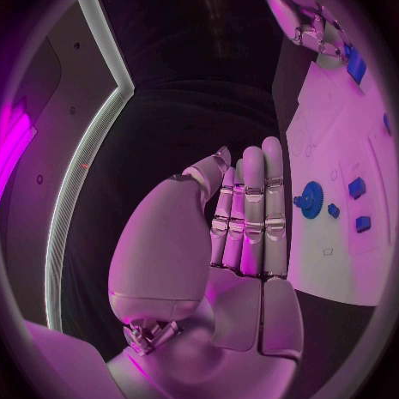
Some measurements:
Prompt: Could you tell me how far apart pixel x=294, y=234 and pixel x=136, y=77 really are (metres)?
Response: 2.301 m

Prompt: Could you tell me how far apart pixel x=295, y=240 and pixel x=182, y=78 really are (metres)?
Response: 1.591 m

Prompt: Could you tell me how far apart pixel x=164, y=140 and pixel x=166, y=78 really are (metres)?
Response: 0.988 m

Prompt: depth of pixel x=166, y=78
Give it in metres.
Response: 1.172 m

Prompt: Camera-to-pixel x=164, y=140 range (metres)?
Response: 0.817 m

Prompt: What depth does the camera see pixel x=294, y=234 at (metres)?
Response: 0.209 m

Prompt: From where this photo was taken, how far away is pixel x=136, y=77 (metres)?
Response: 1.301 m

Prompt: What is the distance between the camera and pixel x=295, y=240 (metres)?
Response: 0.199 m

